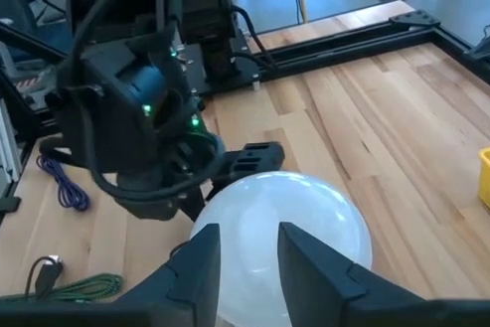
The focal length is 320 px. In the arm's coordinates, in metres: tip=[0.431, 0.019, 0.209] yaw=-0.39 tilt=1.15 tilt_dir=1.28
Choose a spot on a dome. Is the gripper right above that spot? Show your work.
Dome: at (282, 214)
Going straight down, the gripper lands at: (266, 297)
Error right in the image ≈ 0.012 m
Error up in the image ≈ 0.044 m
Image right, in the arm's axes = (cos(yaw), sin(yaw)) = (cos(-0.39), sin(-0.39)) = (0.925, -0.380)
Image up, in the arm's axes = (-sin(yaw), cos(yaw)) = (0.380, 0.925)
Move = error right · image right + error up · image up = 0.012 · (0.925, -0.380) + 0.044 · (0.380, 0.925) = (0.028, 0.036) m
Goal = tip + move = (0.431, 0.019) + (0.028, 0.036) = (0.459, 0.055) m
Distance to move = √(0.028² + 0.036²) = 0.046 m
Lined up (within 0.02 m)? 0.046 ≥ 0.02, so no
